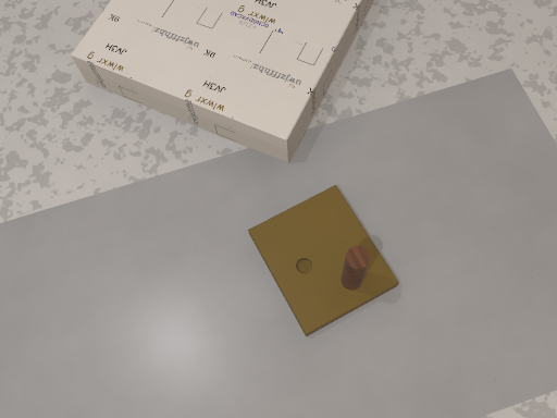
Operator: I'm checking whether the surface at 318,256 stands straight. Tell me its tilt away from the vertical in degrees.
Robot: Approx. 90 degrees
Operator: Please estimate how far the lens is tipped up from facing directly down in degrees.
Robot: Approx. 23 degrees
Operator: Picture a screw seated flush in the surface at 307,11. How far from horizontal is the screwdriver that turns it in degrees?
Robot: Approx. 90 degrees
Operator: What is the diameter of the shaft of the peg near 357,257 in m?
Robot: Approx. 0.013 m
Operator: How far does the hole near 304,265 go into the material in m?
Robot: Approx. 0.004 m
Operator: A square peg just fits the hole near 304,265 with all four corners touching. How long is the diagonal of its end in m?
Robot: Approx. 0.010 m
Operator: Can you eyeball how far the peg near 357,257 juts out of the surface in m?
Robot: Approx. 0.044 m
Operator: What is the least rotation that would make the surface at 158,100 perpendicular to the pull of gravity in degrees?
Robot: Approx. 90 degrees
